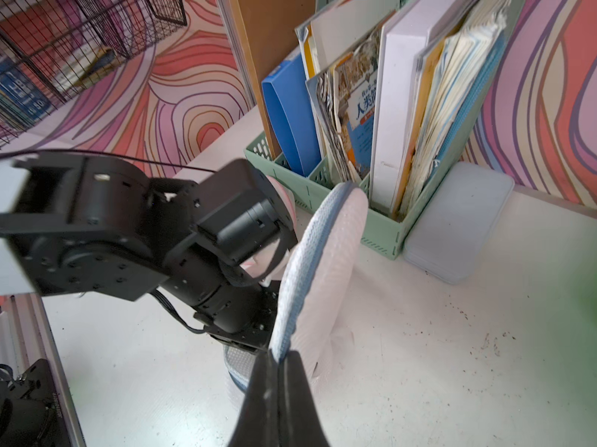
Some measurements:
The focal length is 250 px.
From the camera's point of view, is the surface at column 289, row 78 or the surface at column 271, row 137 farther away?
The more distant is the surface at column 271, row 137.
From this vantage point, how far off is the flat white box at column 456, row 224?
Its depth is about 39.6 cm.
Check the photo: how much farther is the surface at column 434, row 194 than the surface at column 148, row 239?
Close to 26.4 cm.
